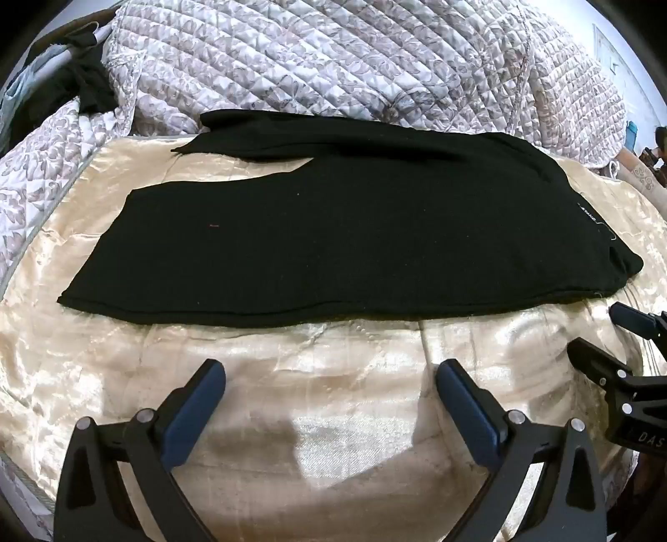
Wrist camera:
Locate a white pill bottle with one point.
Can't see any white pill bottle.

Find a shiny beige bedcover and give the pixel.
334,375

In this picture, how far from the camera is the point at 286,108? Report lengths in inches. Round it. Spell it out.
Thirteen inches.

